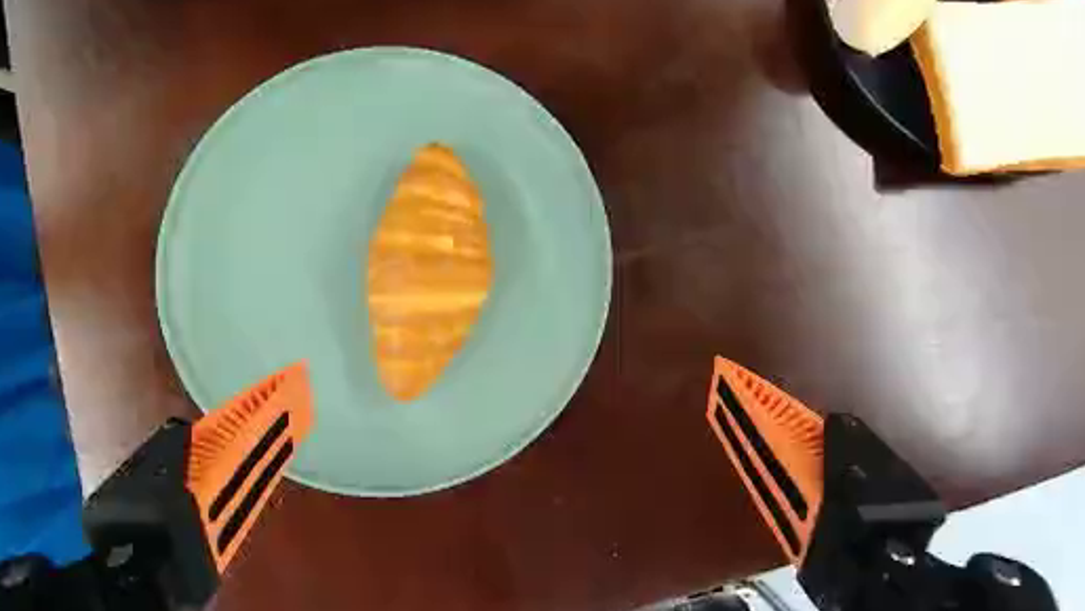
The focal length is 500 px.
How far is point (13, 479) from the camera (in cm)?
74.1
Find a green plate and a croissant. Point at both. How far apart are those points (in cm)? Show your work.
Green plate: pixel (237, 241), depth ≈ 29.4 cm
Croissant: pixel (428, 272), depth ≈ 26.1 cm
Gap across the image ≈ 11.9 cm
Depth gap = 29.4 − 26.1 = 3.3 cm
Distance = √(gap across the image² + depth gap²) = √(11.9² + 3.3²) = 12.3 cm
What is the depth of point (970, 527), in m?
1.04
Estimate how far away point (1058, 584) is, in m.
1.03
